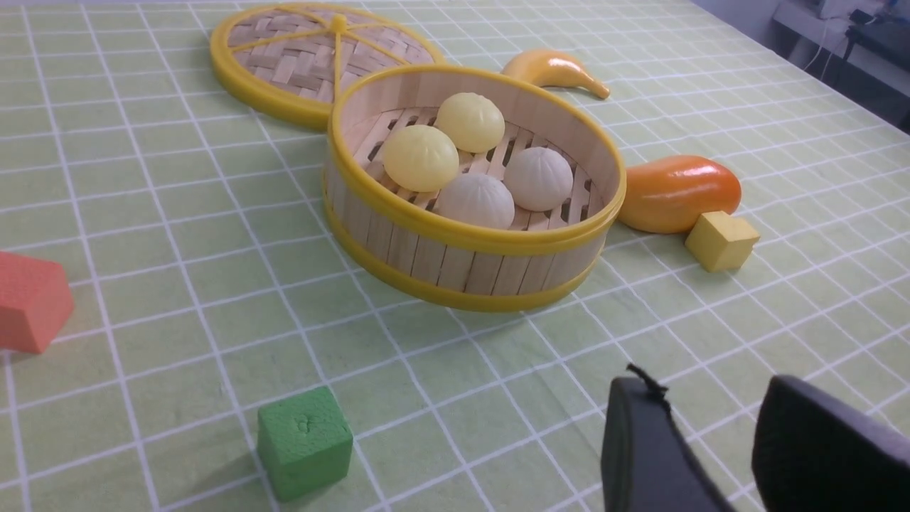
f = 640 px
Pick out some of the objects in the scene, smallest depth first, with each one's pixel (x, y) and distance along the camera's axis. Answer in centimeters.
1. green block: [305, 441], 29.5 cm
2. red block: [36, 300], 32.1 cm
3. bamboo steamer basket: [394, 232], 40.2 cm
4. yellow bun: [417, 158], 45.1 cm
5. yellow block: [720, 241], 50.3 cm
6. orange toy vegetable: [667, 195], 51.0 cm
7. yellow bun: [473, 123], 51.1 cm
8. bamboo steamer lid: [290, 62], 56.5 cm
9. yellow toy banana: [541, 67], 67.2 cm

